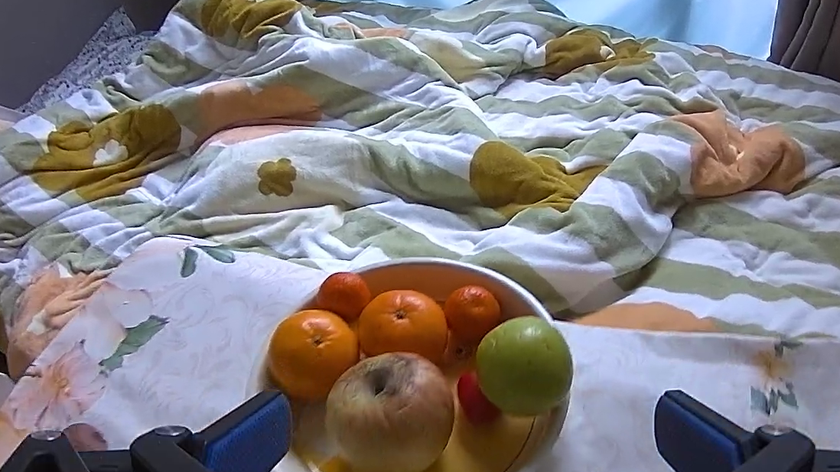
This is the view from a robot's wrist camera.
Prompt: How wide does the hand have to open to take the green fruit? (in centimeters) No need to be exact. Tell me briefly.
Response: Close to 5 cm.

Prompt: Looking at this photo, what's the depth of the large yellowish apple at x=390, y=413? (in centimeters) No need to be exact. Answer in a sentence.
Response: It's 28 cm away.

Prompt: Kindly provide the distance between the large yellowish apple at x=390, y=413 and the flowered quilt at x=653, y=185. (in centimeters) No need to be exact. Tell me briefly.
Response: Best guess: 55 cm.

